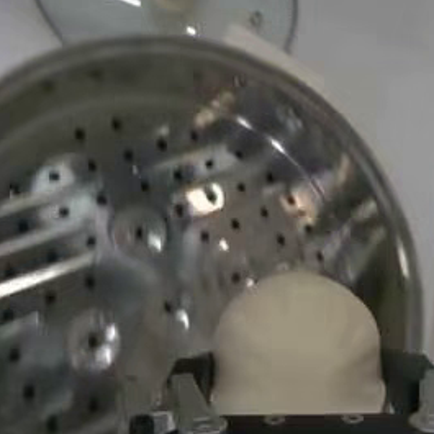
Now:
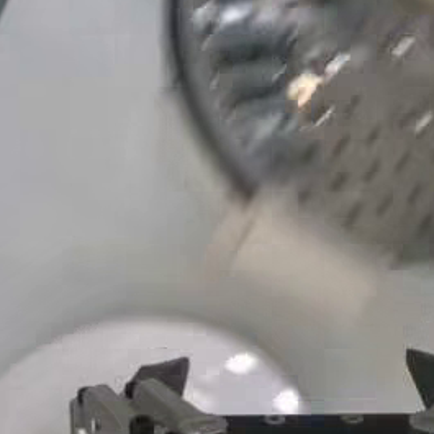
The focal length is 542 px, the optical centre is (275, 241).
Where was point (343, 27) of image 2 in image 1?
[115, 300]
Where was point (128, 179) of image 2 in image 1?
out of view
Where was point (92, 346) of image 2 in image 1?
out of view
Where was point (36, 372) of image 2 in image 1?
out of view
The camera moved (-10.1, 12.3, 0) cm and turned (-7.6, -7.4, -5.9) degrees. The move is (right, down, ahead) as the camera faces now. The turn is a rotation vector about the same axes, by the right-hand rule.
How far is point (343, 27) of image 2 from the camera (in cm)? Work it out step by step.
In image 1: (115, 300)
Lens distortion: small
Corrected for the turn = (115, 300) rotated by (7.6, 7.4, 5.9) degrees = (188, 215)
Parallax in y = 215 - 27 = 188 px
Pixels from centre = 215 - 241 = -26 px
Depth = (focal length · move down - pixels from centre · move ahead) / parallax = (542 · 12.3 - (-26) · 0) / 188 = (6666.6 - 0) / 188 = 6666.6 / 188 = 35.5 cm
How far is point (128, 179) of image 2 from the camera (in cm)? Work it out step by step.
In image 1: out of view, so can't triangulate
Estimated depth ≈ 45.4 cm
